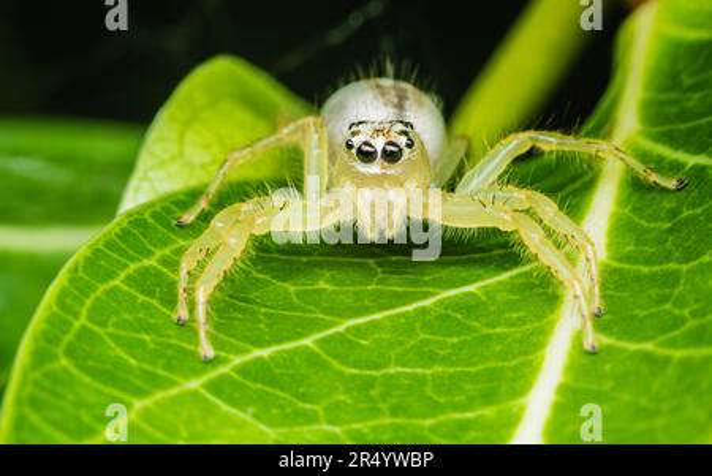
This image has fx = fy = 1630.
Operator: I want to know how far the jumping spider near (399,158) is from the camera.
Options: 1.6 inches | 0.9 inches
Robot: 1.6 inches
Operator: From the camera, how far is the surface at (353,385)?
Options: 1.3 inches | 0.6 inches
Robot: 1.3 inches
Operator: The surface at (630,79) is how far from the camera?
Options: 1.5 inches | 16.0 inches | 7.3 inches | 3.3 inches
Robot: 1.5 inches
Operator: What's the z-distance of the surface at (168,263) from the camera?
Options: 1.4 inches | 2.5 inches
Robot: 1.4 inches
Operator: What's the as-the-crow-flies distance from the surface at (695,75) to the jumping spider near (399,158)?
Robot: 0.3 inches.
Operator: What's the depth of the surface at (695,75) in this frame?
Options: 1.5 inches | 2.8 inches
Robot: 1.5 inches
